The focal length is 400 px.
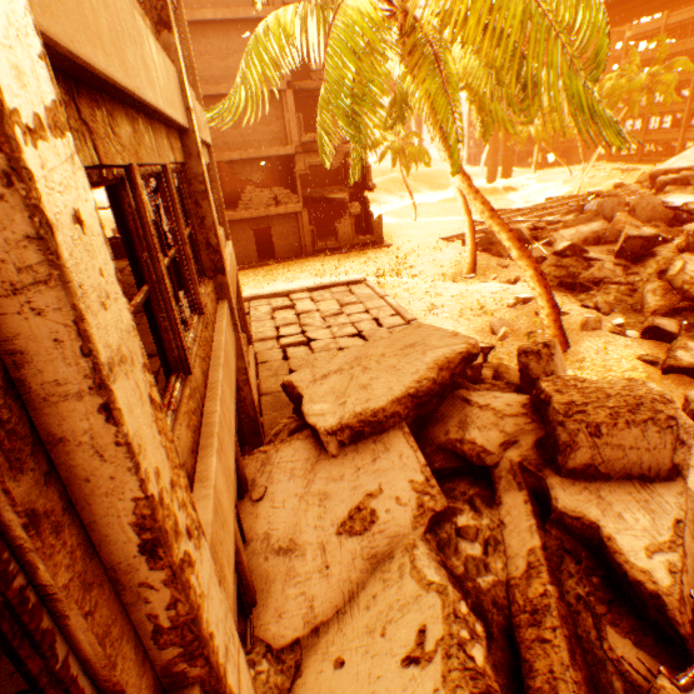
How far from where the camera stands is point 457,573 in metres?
4.16

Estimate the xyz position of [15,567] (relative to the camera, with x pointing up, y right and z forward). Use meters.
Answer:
(-0.54, -0.82, 1.00)

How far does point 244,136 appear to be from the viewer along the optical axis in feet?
69.1

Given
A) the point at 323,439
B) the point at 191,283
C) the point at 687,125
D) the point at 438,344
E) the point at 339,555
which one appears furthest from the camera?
the point at 687,125

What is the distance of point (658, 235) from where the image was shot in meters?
14.3

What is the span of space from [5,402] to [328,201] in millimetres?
25693

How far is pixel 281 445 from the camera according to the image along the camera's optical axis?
5.96 metres

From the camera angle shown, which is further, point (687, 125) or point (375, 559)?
point (687, 125)

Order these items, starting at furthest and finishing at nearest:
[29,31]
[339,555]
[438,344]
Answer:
[438,344], [339,555], [29,31]

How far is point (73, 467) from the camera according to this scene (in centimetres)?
116

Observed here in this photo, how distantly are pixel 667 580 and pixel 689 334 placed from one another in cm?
971

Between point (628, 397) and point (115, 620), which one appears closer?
point (115, 620)

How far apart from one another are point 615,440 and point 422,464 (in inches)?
82.6

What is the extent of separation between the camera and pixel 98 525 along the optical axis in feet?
4.13

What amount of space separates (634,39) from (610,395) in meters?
67.2

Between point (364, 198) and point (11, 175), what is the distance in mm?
27933

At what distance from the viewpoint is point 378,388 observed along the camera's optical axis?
5.97 m

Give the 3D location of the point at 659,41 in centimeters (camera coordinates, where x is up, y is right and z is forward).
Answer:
(2687, 2745, 3434)

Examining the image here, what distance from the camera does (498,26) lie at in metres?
6.53

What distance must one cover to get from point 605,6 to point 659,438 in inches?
2072

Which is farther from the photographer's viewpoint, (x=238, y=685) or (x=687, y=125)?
(x=687, y=125)

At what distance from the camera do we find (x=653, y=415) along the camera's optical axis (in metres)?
4.09

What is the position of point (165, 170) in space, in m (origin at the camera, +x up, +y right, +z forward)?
(1.69, -1.73, 3.71)
